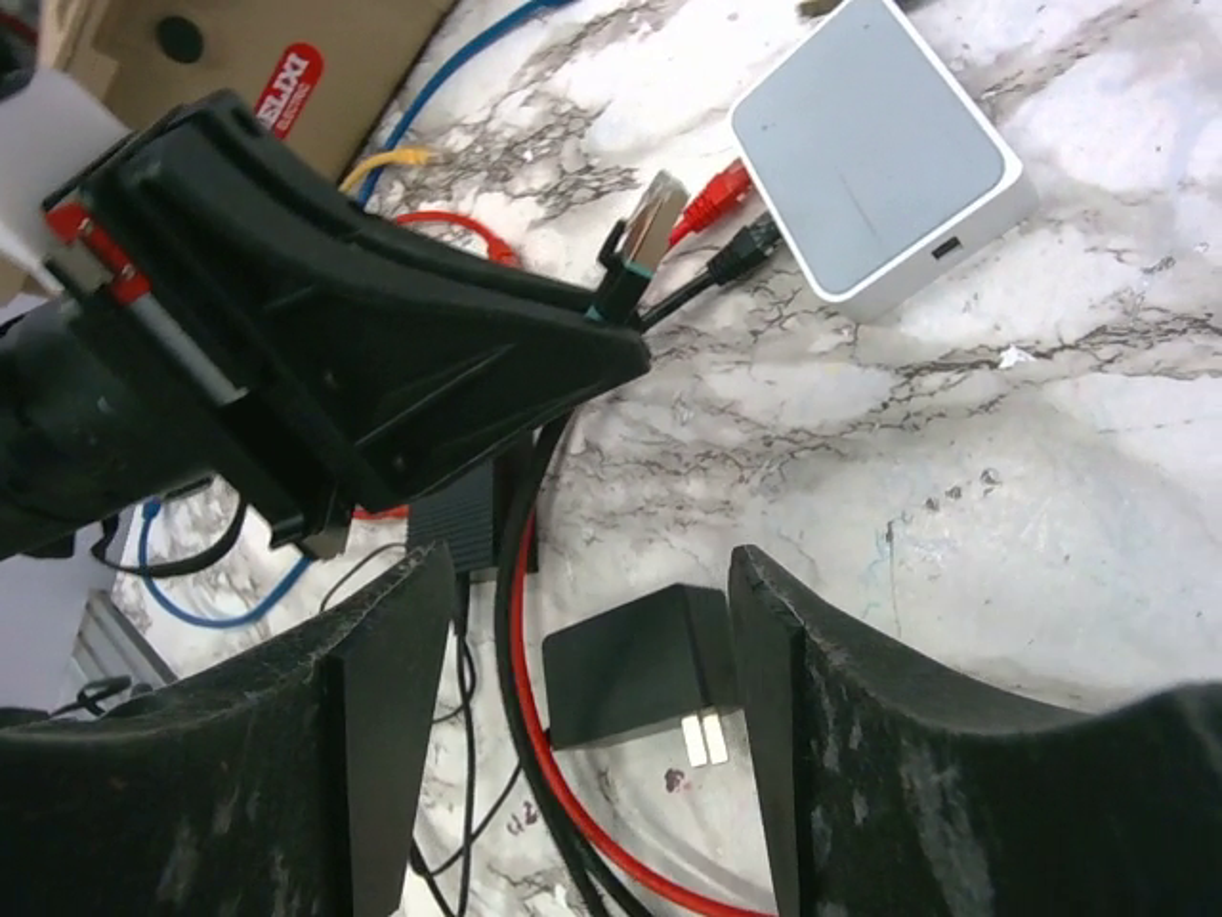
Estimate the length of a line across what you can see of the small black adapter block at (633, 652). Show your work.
Actual size ≈ 4.4 cm
Endpoints: (621, 606), (654, 730)
Size in pixels = √((654 - 621)² + (730 - 606)²) = 128 px
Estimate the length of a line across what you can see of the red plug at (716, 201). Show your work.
Actual size ≈ 4.2 cm
Endpoints: (672, 246), (746, 172)
Size in pixels = √((746 - 672)² + (246 - 172)²) = 105 px
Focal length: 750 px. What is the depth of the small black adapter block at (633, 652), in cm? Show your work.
Depth = focal length × actual size / size in pixels = 750 × 4.4 / 128 = 25.8 cm
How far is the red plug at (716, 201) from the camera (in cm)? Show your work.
Depth = focal length × actual size / size in pixels = 750 × 4.2 / 105 = 30.0 cm
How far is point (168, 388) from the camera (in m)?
0.160
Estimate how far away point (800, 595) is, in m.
0.112
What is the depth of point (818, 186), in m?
0.258
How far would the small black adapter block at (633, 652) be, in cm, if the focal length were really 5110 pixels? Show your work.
Depth = focal length × actual size / size in pixels = 5110 × 4.4 / 128 = 175.7 cm
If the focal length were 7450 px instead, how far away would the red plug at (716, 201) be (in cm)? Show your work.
Depth = focal length × actual size / size in pixels = 7450 × 4.2 / 105 = 298.0 cm
